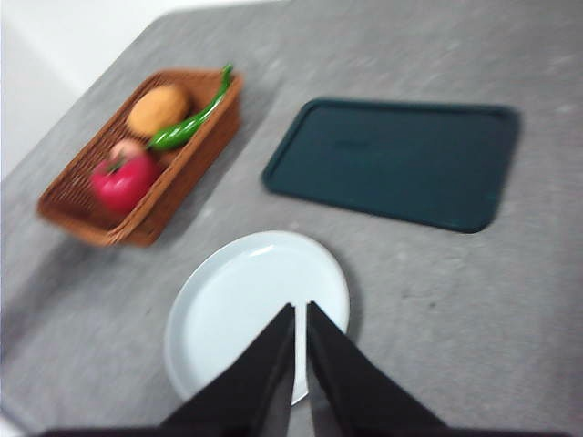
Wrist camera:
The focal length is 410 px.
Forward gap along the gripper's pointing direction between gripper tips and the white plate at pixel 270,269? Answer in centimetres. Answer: around 27.6 centimetres
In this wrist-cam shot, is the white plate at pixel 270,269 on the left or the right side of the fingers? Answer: left
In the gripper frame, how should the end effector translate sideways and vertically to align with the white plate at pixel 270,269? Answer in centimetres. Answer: left 3.0 centimetres and down 13.4 centimetres
